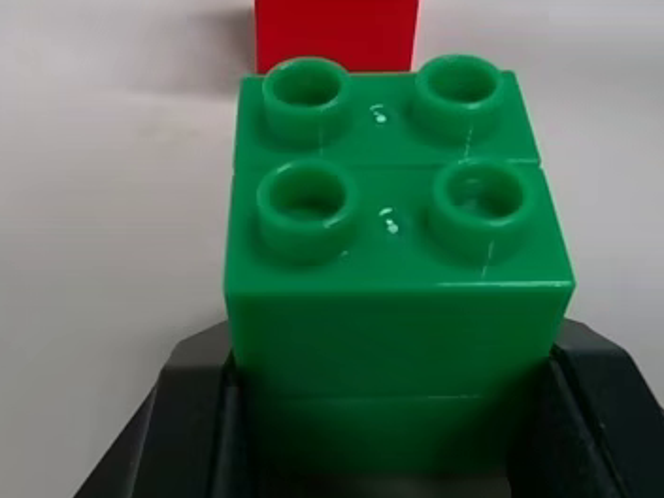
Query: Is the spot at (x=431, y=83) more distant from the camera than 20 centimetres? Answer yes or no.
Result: No
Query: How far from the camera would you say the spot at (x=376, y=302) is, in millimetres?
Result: About 73 millimetres
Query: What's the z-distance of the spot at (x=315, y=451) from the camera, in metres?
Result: About 0.090 metres
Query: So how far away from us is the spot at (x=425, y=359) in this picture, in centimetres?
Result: About 7.9 centimetres
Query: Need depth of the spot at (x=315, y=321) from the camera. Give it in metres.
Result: About 0.075 metres
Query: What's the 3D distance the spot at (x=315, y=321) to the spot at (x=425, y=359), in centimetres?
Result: About 1.3 centimetres
